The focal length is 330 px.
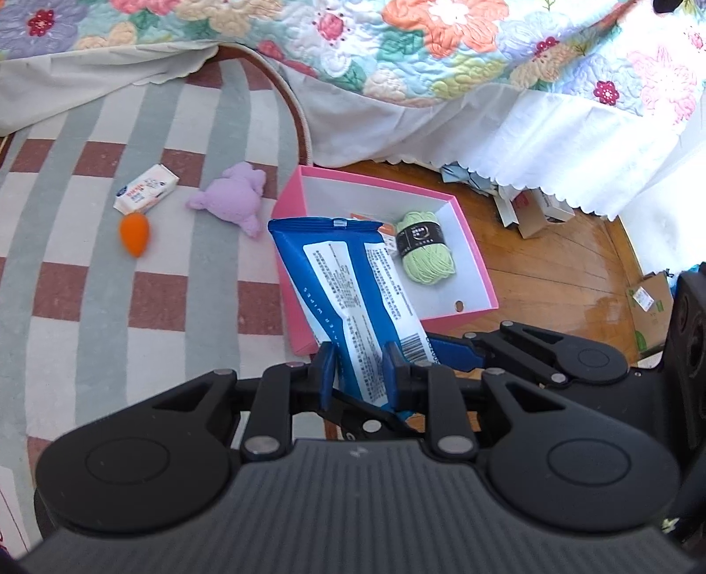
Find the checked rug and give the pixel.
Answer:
(65, 309)

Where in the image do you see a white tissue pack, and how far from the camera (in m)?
[145,187], 0.351 m

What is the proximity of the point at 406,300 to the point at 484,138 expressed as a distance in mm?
553

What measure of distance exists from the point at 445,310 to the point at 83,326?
1.709 ft

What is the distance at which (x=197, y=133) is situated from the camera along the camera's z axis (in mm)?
446

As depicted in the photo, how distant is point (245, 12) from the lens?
31.4 cm

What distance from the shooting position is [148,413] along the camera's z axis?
0.061 m

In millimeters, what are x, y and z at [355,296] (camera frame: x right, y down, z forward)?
(-1, 12, 163)

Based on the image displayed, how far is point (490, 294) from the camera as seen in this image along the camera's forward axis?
18.44 inches

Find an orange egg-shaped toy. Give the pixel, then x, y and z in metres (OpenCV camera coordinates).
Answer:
(135, 235), at (-0.254, -0.043, 0.316)

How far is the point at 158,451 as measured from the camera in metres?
0.051

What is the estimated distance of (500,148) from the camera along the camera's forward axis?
568mm

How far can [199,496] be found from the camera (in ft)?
0.140

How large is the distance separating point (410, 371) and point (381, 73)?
44.4 cm

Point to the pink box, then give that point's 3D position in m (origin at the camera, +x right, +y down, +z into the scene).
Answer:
(291, 198), at (-0.077, -0.087, 0.379)

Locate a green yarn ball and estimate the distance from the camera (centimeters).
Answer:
(426, 251), 49.5 centimeters

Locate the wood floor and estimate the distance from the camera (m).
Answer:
(564, 274), 0.917 m

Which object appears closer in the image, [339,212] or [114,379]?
[114,379]

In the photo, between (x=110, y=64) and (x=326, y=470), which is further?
(x=110, y=64)

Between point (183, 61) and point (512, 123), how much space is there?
1.969 feet

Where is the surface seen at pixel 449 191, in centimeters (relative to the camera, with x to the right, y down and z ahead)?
(21.7, -18.8, 73.3)

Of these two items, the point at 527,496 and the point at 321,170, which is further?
the point at 321,170

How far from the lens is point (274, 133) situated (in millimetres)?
493
